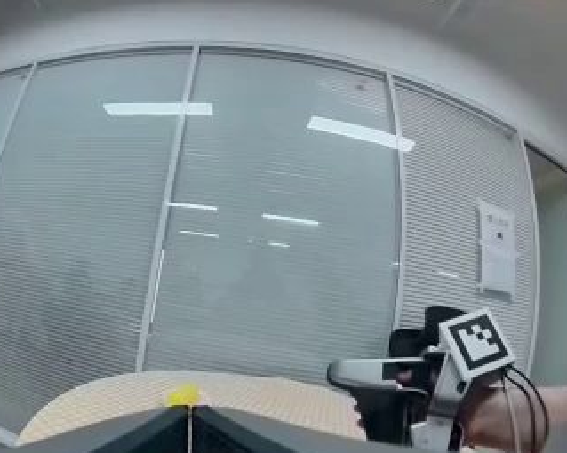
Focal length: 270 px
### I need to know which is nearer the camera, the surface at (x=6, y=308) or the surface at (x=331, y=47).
The surface at (x=6, y=308).

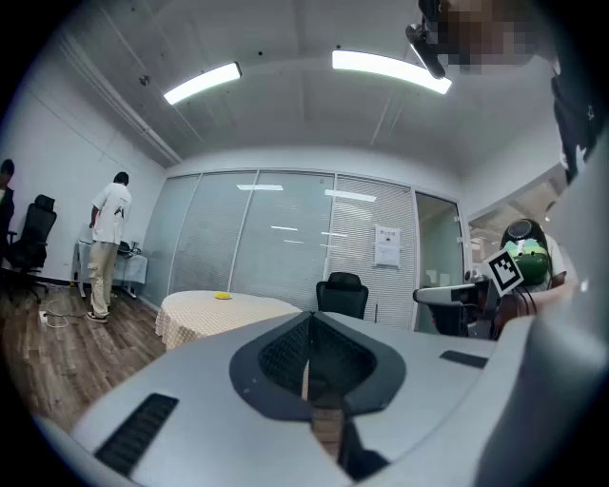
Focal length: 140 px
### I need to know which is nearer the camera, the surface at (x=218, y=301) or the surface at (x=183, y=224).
The surface at (x=218, y=301).

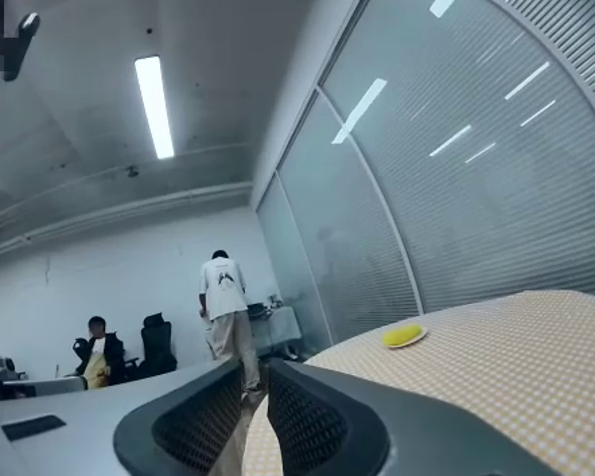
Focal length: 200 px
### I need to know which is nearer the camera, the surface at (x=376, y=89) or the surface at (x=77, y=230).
The surface at (x=376, y=89).

